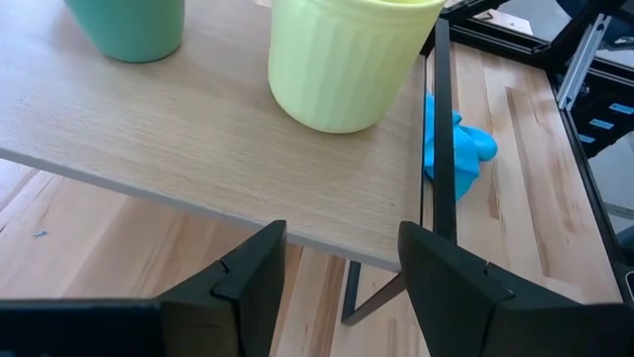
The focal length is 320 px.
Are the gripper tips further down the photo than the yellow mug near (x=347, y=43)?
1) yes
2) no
1
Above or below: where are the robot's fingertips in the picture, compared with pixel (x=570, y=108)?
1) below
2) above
1
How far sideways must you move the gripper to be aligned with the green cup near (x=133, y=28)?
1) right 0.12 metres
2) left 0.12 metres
2
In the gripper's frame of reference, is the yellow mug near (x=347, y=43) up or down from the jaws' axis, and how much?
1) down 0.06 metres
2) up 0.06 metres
2
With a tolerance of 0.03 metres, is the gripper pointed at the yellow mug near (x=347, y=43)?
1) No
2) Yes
1
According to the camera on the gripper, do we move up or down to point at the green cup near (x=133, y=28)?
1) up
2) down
1
